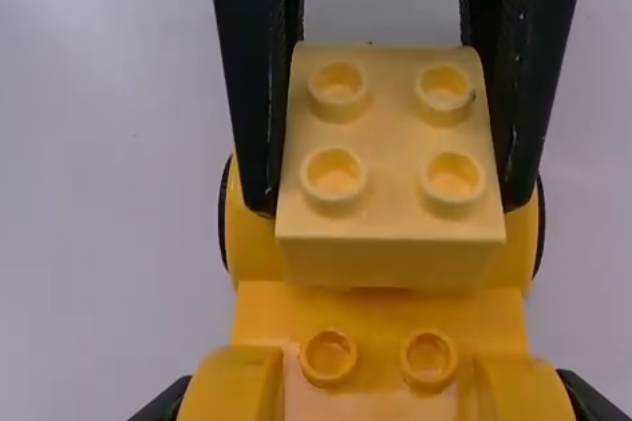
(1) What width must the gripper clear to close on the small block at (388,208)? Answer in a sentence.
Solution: The real-world width of the small block at (388,208) is close to 0.03 metres.
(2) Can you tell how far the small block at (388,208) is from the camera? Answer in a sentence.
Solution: Relative to the camera, the small block at (388,208) sits at a depth of 0.08 metres.
